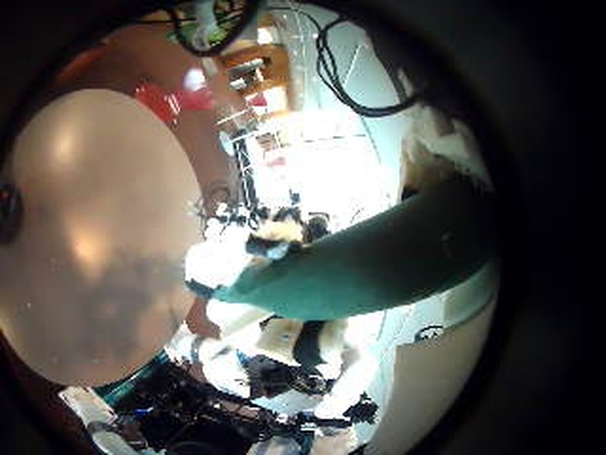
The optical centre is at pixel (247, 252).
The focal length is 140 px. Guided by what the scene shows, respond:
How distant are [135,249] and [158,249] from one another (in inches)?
3.08

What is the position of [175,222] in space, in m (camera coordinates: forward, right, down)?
(0.482, -0.264, -0.109)

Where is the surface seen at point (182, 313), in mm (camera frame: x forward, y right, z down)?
(456, -229, 219)

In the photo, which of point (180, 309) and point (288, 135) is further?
point (288, 135)

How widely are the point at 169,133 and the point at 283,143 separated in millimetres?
4087

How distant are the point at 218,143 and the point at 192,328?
3.080 metres

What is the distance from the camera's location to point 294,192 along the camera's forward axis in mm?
2471

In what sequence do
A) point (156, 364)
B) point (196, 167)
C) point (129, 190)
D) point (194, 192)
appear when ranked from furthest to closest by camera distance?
1. point (196, 167)
2. point (194, 192)
3. point (156, 364)
4. point (129, 190)

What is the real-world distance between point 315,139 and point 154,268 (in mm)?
4385

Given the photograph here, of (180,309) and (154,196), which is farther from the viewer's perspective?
(180,309)

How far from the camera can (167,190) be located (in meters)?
0.451

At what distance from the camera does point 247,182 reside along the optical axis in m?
2.915

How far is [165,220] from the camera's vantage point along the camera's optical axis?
0.445 metres

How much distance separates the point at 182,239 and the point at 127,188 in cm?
26.2

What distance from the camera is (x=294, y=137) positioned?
3.050m

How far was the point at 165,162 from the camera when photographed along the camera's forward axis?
43.4 centimetres

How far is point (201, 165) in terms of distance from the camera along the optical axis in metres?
1.787

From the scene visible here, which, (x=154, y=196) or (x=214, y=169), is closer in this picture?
(x=154, y=196)

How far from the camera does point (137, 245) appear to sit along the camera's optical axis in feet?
1.126

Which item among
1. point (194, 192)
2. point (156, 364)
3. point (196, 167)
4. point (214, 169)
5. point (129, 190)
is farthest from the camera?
point (214, 169)

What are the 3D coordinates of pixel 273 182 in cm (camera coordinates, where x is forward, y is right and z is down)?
(281.1, 56.6, -148.3)

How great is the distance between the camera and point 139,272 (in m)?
0.340

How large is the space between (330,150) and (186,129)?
3441mm
